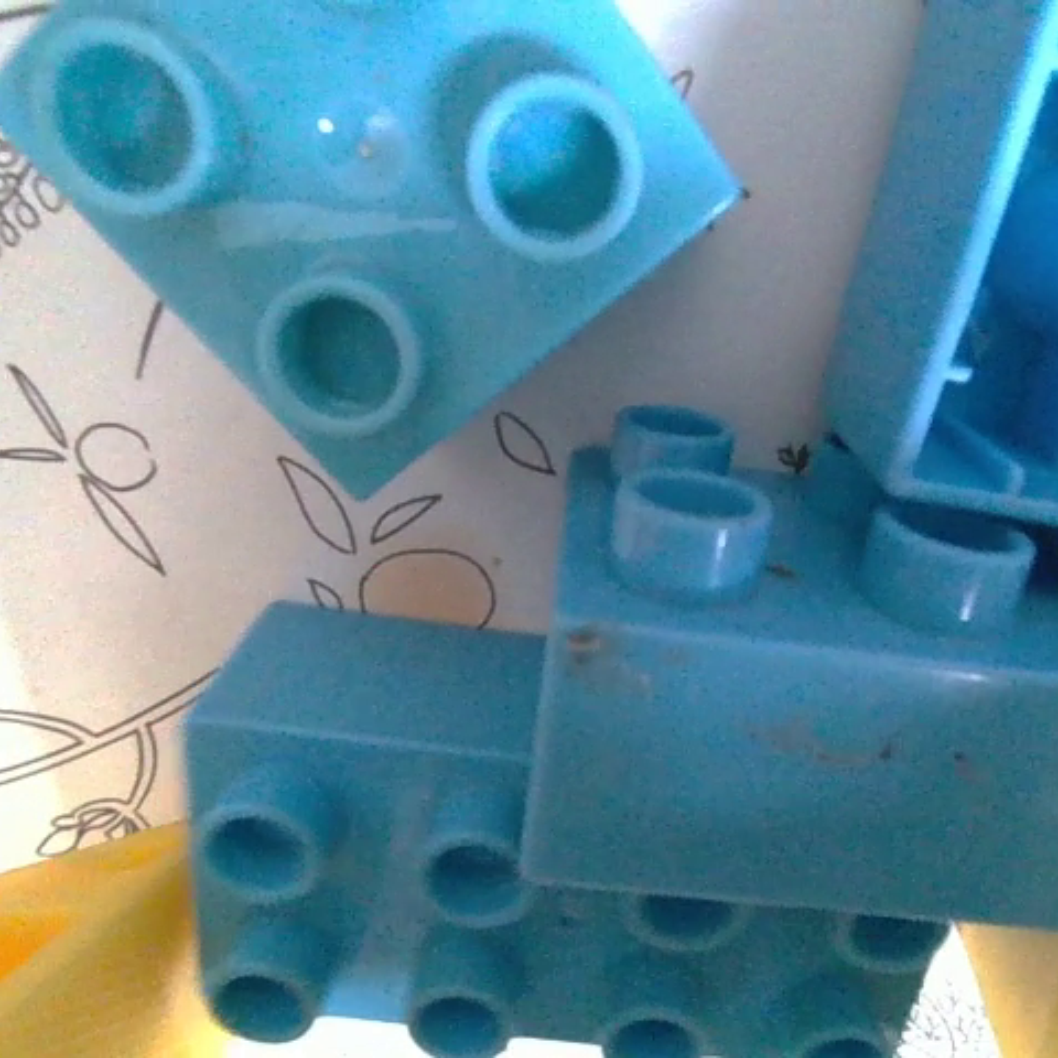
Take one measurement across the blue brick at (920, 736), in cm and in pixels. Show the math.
Actual size ~ 2.6 cm
Edges: (904, 914), (941, 513)
Size in the image = sqrt((941 - 904)**2 + (914 - 513)**2) = 403 px
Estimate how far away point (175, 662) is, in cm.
8.4
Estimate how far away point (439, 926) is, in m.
0.073
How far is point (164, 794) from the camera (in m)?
0.091
